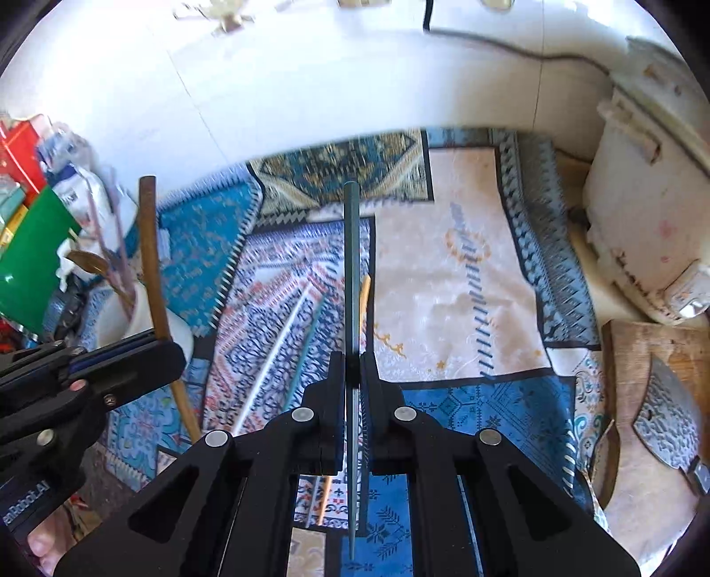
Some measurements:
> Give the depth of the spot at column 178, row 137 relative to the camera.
304 millimetres.
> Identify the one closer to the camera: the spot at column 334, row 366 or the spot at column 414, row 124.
The spot at column 334, row 366.
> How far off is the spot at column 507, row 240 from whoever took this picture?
266 millimetres.
